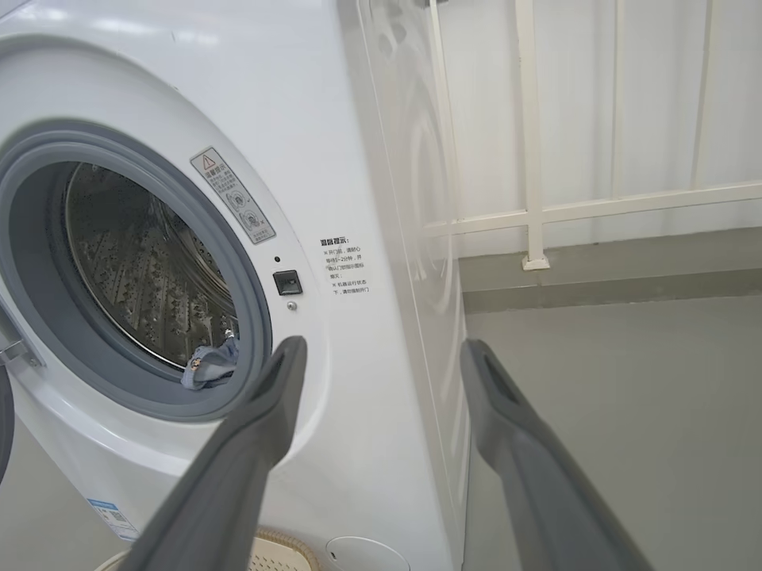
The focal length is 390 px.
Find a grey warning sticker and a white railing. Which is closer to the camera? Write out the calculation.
Grey warning sticker: at (222, 179), depth ≈ 29.8 cm
White railing: at (536, 215), depth ≈ 97.4 cm
Depths: 29.8 < 97.4
Closer to the camera: grey warning sticker
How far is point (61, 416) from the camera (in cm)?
49.3
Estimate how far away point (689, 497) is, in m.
0.507
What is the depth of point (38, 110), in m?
0.307
